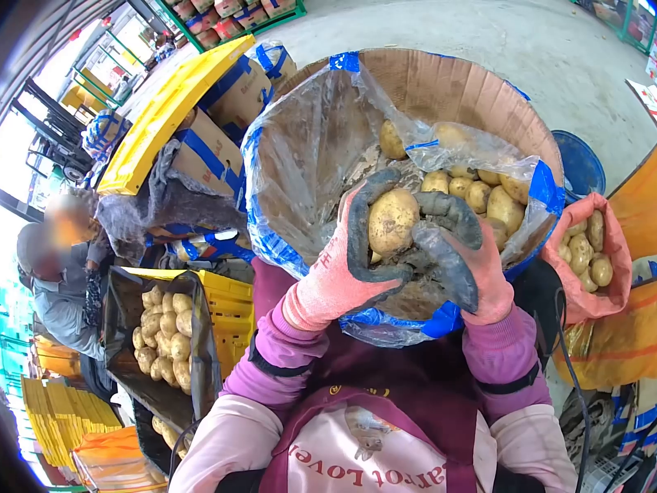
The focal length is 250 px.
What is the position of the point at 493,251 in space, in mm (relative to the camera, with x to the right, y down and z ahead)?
(156, 4, 204)

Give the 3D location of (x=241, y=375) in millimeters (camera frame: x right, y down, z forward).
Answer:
(-118, 167, 287)

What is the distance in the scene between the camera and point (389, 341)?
26.8cm

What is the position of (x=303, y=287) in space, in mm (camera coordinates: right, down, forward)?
(-25, 41, 246)

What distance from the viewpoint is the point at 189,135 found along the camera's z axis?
1.694ft

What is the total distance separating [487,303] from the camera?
200 mm

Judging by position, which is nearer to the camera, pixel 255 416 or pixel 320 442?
pixel 320 442

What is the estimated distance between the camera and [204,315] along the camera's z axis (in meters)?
0.454

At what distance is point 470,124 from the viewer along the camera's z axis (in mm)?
409

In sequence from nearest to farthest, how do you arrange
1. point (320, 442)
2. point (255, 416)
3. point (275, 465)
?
1. point (275, 465)
2. point (320, 442)
3. point (255, 416)

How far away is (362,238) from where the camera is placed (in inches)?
8.99

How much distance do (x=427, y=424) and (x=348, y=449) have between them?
0.088m

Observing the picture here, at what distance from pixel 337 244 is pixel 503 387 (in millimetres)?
271

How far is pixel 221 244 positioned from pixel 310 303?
0.620m

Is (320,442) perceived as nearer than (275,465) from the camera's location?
No

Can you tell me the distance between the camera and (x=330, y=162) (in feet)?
1.656

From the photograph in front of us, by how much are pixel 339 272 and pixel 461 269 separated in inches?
4.28

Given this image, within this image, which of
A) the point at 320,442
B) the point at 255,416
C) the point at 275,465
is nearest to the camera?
the point at 275,465

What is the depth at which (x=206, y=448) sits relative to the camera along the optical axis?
0.585ft

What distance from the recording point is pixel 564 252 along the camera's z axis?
38.2 cm

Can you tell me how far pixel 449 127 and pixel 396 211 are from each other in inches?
12.60

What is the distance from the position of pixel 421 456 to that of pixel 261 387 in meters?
0.206
